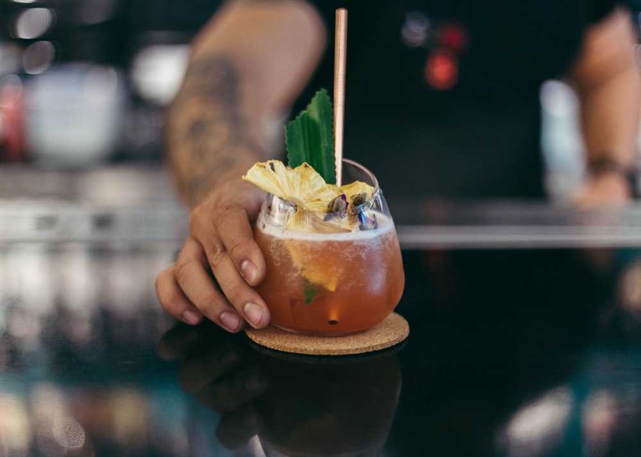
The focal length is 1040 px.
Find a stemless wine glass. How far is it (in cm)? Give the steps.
Location: (331, 264)
Edge pixels: (277, 325), (384, 200)
Size in pixels = √((384 − 277)² + (325 − 200)²) = 165 px
Actual size ≈ 10.0 cm
Depth = focal length × actual size ÷ size in pixels = 1040 × 10.0 ÷ 165 = 63.0 cm
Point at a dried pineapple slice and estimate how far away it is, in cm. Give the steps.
Location: (293, 184)
Edge pixels: (249, 169), (333, 197)
Size in pixels = √((333 − 249)² + (197 − 169)²) = 89 px
Actual size ≈ 5.2 cm
Depth = focal length × actual size ÷ size in pixels = 1040 × 5.2 ÷ 89 = 60.8 cm
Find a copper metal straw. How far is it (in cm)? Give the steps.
Location: (339, 87)
Edge pixels: (338, 184), (341, 8)
Size in pixels = √((341 − 338)² + (184 − 8)²) = 176 px
Actual size ≈ 10.9 cm
Depth = focal length × actual size ÷ size in pixels = 1040 × 10.9 ÷ 176 = 64.4 cm
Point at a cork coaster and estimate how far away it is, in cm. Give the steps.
Location: (334, 343)
Edge pixels: (251, 340), (409, 333)
Size in pixels = √((409 − 251)² + (340 − 333)²) = 158 px
Actual size ≈ 9.6 cm
Depth = focal length × actual size ÷ size in pixels = 1040 × 9.6 ÷ 158 = 63.2 cm
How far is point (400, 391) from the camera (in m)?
0.56
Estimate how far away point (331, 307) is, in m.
0.62
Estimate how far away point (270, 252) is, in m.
0.63
